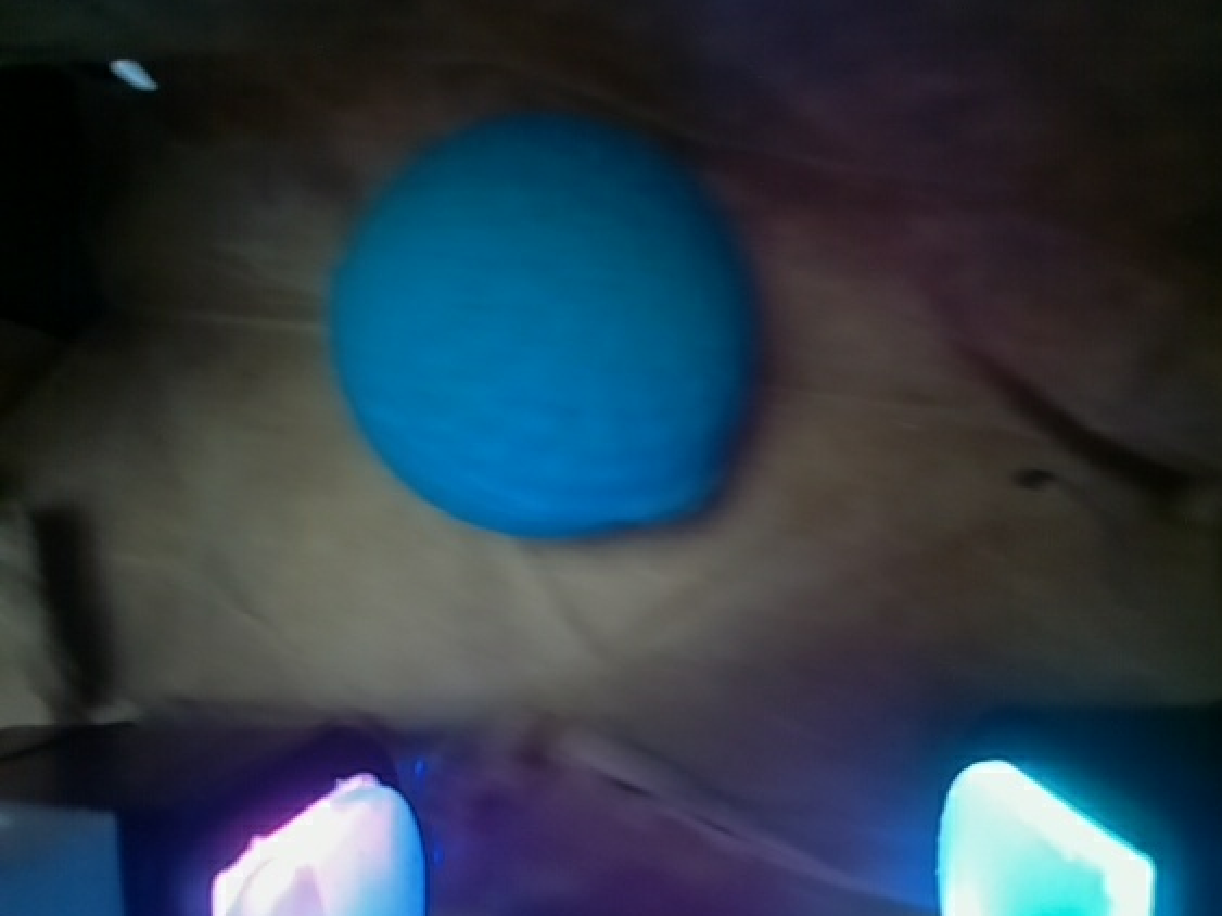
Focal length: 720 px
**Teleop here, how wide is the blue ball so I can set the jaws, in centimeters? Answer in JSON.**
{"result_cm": 4.0}

